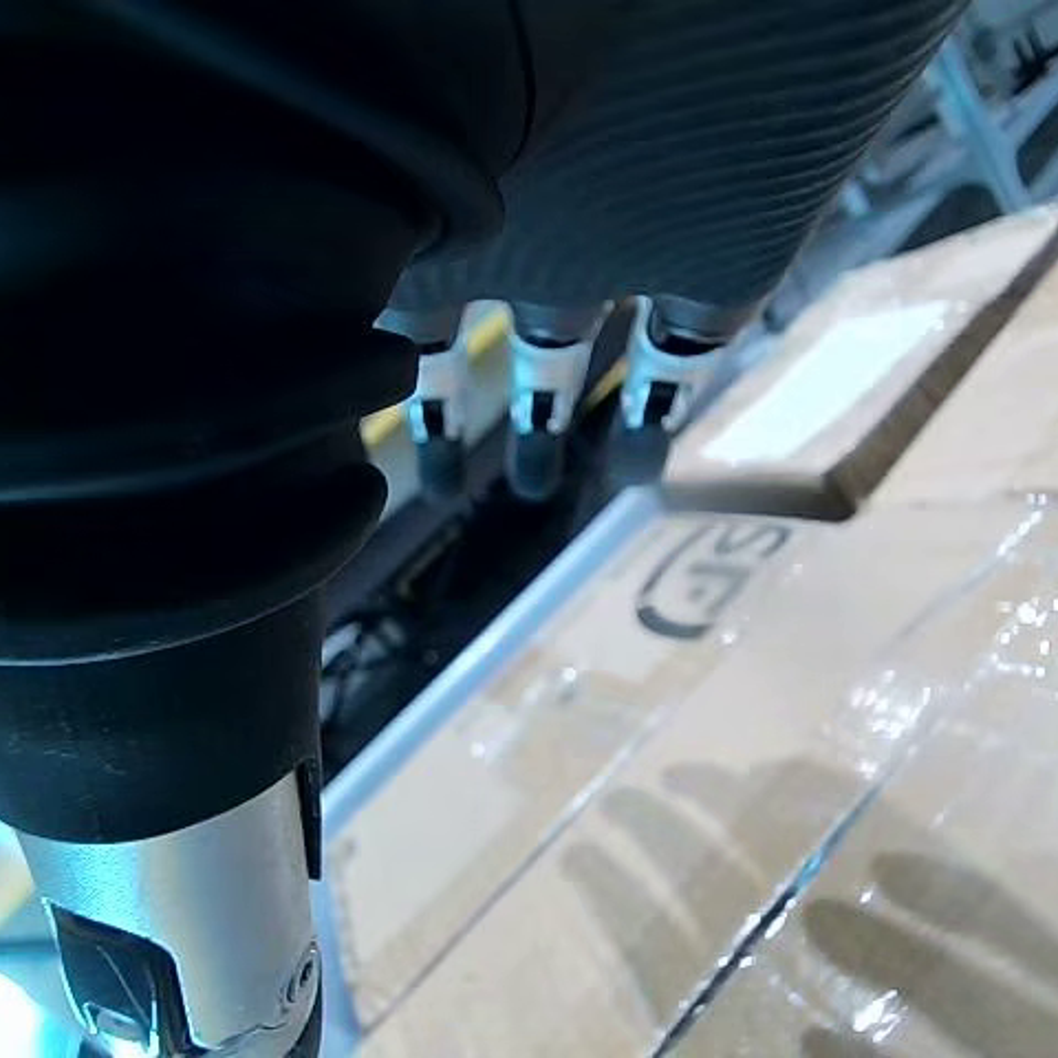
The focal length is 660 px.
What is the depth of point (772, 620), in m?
0.27
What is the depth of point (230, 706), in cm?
6.5
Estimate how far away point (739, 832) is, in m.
0.20
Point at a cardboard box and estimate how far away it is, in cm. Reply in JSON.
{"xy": [803, 439], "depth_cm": 35.9}
